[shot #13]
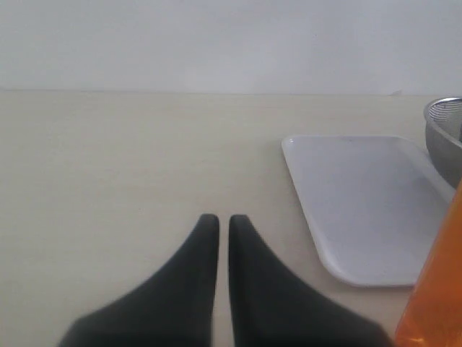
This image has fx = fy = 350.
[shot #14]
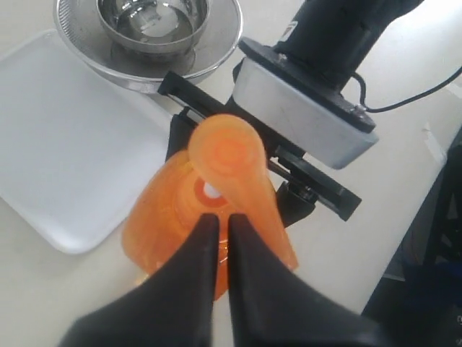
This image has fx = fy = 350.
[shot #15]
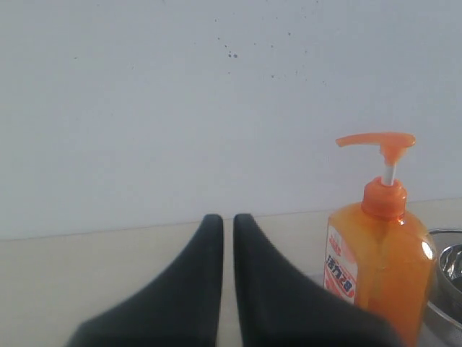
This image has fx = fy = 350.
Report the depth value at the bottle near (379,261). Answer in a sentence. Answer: The estimated depth of the bottle near (379,261) from the camera is 31.3cm.
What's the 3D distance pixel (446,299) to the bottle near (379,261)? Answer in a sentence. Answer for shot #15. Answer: A straight line from pixel (446,299) to the bottle near (379,261) would be 23.1cm long.
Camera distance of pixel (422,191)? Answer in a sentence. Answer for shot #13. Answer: From the lens, pixel (422,191) is about 45.9cm away.
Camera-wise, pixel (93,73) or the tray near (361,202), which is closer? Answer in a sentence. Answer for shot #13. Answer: Comparing pixel (93,73) and the tray near (361,202), the smaller distance from the camera belongs to the tray near (361,202).
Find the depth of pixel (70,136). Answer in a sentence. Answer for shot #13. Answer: Pixel (70,136) lies at roughly 52.2cm from the camera.
